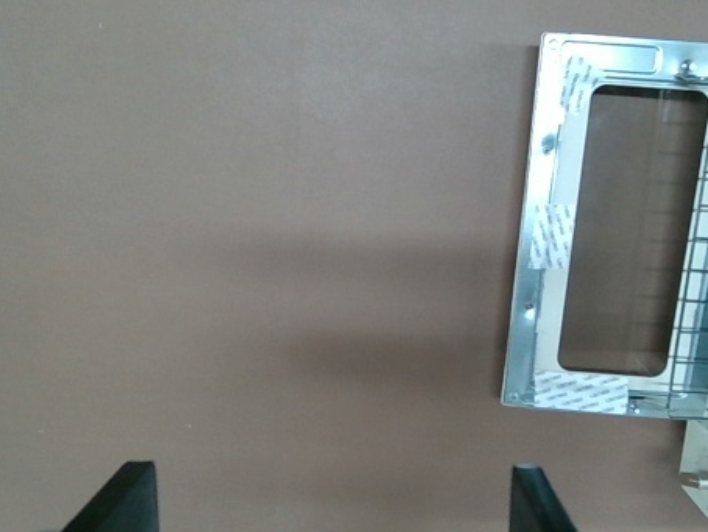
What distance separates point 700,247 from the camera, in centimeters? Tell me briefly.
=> 44.8 cm from the camera.
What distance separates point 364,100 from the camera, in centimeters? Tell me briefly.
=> 47.6 cm from the camera.
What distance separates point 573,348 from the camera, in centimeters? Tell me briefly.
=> 50.8 cm from the camera.
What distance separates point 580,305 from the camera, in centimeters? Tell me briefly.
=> 50.1 cm from the camera.
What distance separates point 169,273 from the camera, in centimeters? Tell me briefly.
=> 51.0 cm from the camera.
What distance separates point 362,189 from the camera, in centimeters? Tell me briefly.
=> 49.0 cm from the camera.
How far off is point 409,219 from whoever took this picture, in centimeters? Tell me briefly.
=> Close to 49.3 cm.
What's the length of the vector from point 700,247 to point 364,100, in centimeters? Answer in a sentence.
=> It comes to 28.5 cm.
